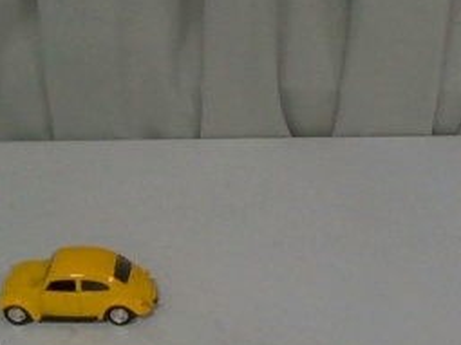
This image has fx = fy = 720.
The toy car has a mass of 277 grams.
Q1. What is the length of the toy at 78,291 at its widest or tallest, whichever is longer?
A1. approximately 3.9 in

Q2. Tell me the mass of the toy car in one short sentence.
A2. The toy car has a mass of 277 grams.

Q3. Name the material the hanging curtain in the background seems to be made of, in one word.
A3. Fabric

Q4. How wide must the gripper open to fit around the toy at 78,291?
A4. approximately 1.8 in

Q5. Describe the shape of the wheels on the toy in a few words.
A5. Small and round

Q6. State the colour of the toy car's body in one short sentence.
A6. The toy car's body is yellow.

